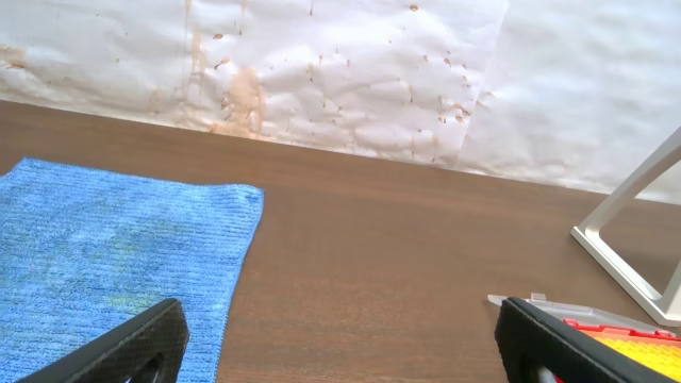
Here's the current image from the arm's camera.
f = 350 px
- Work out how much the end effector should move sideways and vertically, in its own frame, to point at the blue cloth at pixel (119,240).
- Left 22.4 centimeters and down 12.0 centimeters.
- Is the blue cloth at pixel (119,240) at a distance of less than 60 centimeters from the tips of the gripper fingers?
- Yes.
